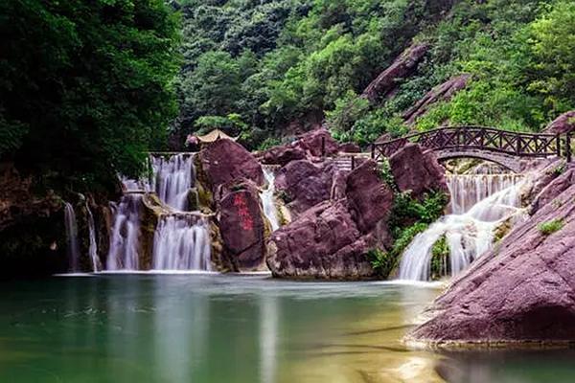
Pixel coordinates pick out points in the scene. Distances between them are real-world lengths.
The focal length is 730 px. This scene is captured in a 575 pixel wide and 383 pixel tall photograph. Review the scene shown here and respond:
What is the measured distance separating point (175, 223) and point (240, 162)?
478 cm

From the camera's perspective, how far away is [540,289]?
9297 millimetres

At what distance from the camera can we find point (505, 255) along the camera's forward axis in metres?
10.5

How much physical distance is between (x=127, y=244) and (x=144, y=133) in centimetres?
723

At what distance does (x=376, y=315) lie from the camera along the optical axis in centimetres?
1323

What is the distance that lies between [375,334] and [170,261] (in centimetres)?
1647

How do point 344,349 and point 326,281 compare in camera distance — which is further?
point 326,281

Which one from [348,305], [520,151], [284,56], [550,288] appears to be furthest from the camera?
[284,56]

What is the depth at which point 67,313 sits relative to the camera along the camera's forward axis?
14227 mm

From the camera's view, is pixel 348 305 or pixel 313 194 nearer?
pixel 348 305

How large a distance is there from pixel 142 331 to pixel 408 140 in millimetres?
23092

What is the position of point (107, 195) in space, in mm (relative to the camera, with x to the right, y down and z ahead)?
(-6781, 163, 27391)

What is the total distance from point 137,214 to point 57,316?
13.8 m

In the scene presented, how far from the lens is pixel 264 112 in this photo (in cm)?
5628

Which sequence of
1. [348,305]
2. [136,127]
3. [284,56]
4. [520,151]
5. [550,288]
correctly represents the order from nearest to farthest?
[550,288] → [348,305] → [136,127] → [520,151] → [284,56]

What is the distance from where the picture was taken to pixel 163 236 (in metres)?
26.9

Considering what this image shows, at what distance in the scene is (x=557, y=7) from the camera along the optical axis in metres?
35.6

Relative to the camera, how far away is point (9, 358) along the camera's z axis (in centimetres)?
963

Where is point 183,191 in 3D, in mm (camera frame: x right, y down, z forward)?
(-4383, 20, 30594)

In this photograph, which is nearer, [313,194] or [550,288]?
[550,288]

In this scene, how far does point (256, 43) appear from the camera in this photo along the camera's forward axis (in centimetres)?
6769

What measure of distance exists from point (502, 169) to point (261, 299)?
17.0 meters

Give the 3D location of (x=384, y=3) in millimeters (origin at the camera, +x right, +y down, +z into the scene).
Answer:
(7752, -15007, 57844)
